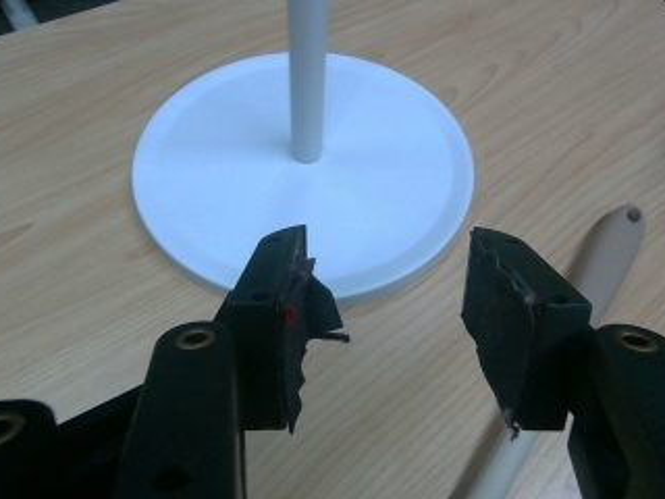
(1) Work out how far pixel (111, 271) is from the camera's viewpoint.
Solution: 0.248 metres
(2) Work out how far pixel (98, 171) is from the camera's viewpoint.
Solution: 0.286 metres
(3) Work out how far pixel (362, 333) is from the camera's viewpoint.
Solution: 0.231 metres
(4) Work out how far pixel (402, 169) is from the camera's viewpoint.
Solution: 0.280 metres
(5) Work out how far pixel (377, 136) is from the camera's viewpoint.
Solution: 0.295 metres
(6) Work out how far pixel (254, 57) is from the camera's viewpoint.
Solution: 0.335 metres
